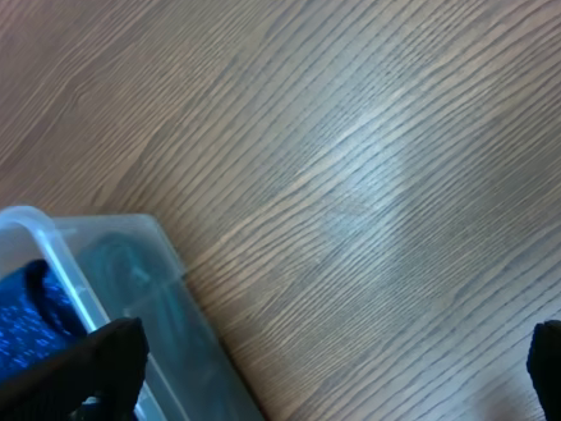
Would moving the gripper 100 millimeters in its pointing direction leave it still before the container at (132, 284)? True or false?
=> true
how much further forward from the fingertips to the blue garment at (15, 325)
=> Projected onto the approach axis, the distance from the fingertips to the blue garment at (15, 325) comes to 160 millimeters.
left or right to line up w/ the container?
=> Aligning the TCP with the container requires a shift to the left.
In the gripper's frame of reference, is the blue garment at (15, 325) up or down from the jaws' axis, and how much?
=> The up/down move of the end effector in its own frame that lines it up with the blue garment at (15, 325) is 146 millimeters down.
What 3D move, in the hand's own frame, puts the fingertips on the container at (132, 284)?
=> The fingertips will meet the container at (132, 284) after a gripper-frame move of 177 millimeters left, 150 millimeters down and 214 millimeters forward.
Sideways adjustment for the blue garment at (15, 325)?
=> With respect to the gripper tips, the lateral displacement of the blue garment at (15, 325) is 238 millimeters left.
